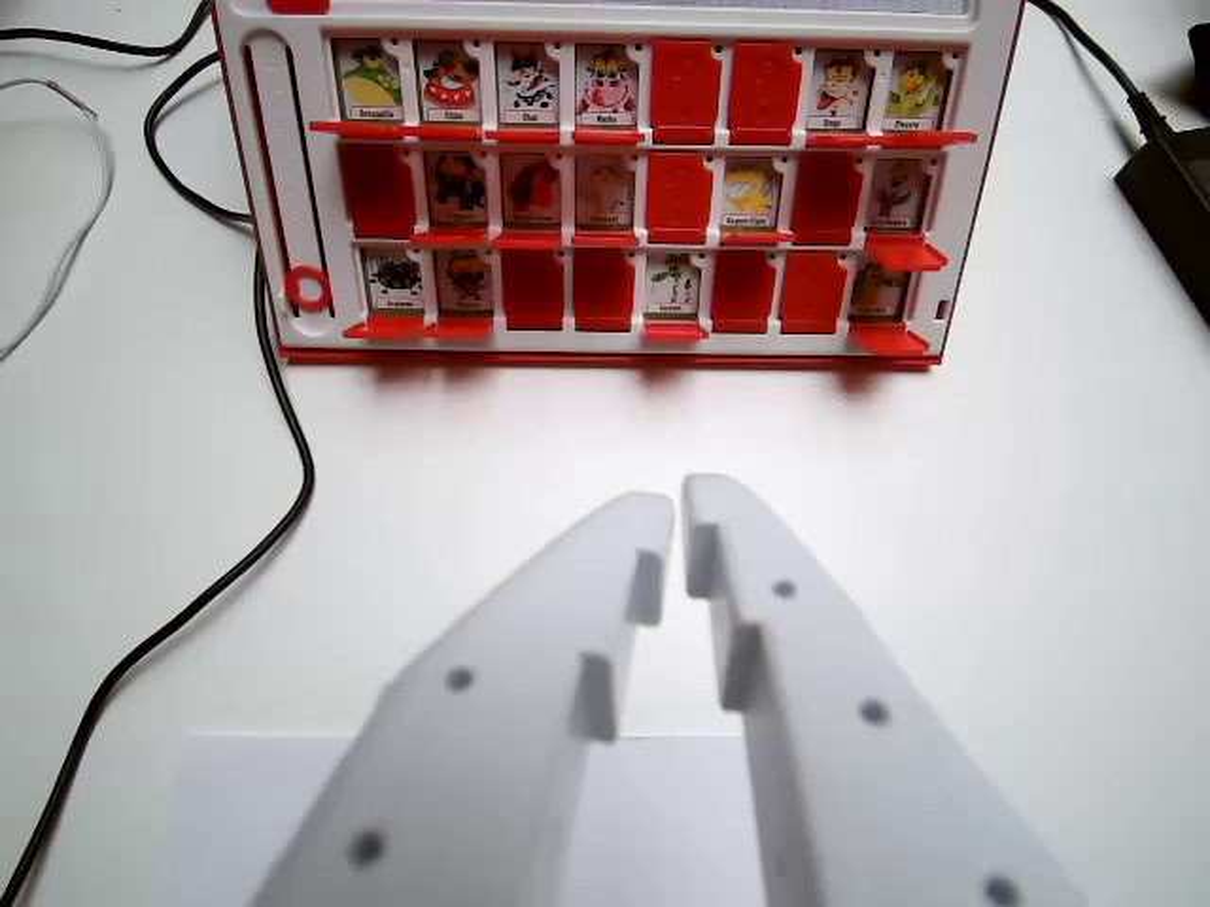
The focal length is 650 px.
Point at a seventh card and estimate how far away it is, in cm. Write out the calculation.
Pixel: (840, 89)
Endpoints: (813, 88), (869, 93)
Size in pixels = √((869 − 813)² + (93 − 88)²) = 56 px
True size ≈ 2.3 cm
Depth = focal length × true size ÷ size in pixels = 650 × 2.3 ÷ 56 = 26.7 cm
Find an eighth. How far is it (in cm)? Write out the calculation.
Pixel: (917, 89)
Endpoints: (889, 89), (946, 97)
Size in pixels = √((946 − 889)² + (97 − 89)²) = 58 px
True size ≈ 2.4 cm
Depth = focal length × true size ÷ size in pixels = 650 × 2.4 ÷ 58 = 26.9 cm
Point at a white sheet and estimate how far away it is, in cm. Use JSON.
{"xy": [227, 811], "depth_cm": 22.5}
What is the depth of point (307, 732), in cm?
23.8
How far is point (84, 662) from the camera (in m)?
0.245
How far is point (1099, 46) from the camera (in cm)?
40.5
